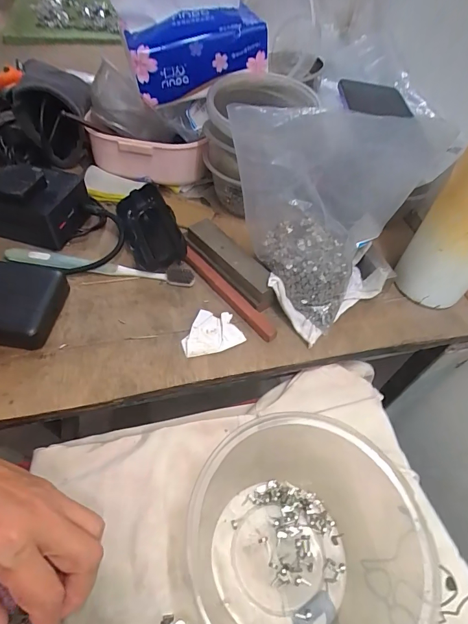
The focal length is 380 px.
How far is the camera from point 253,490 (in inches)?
11.78

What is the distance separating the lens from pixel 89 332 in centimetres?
33.6

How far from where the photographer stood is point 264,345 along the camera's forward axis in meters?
0.34

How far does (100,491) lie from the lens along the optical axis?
0.28 m

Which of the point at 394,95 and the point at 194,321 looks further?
the point at 394,95

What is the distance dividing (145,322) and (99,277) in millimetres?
72

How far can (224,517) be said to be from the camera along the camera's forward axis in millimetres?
284

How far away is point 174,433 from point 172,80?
351mm

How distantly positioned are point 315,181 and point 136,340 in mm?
217

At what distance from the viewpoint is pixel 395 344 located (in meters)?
0.36

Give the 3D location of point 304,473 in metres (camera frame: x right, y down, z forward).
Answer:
(0.057, 0.131, 0.307)

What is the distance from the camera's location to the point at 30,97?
0.40 m

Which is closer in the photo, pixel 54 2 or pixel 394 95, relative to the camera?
pixel 394 95

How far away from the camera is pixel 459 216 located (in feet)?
1.04

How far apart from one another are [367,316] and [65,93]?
0.39m

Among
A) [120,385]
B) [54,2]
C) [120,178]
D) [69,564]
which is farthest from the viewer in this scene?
[54,2]

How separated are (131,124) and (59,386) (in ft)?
0.98

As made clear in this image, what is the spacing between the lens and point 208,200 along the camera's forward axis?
45.4 cm

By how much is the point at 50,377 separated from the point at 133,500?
0.381 ft

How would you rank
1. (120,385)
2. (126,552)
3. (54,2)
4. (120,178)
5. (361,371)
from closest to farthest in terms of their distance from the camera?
(126,552)
(120,385)
(361,371)
(120,178)
(54,2)

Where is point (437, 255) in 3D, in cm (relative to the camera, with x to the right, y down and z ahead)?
(18.3, -5.1, 34.2)

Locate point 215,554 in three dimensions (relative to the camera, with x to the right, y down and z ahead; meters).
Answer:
(-0.013, 0.173, 0.271)

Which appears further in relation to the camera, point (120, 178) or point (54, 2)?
point (54, 2)
